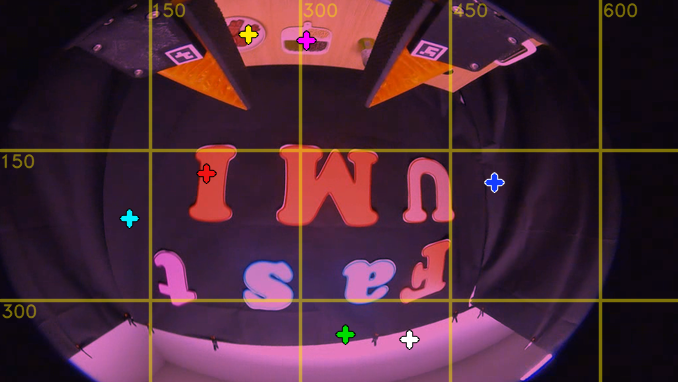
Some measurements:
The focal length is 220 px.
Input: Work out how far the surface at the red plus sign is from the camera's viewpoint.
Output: 624 millimeters
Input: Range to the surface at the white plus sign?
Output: 1038 millimeters
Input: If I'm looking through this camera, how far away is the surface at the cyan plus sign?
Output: 524 millimeters
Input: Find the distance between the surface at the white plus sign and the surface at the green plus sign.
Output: 604 millimeters
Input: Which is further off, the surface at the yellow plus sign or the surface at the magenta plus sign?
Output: the surface at the magenta plus sign
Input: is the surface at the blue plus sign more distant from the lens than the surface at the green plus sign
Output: yes
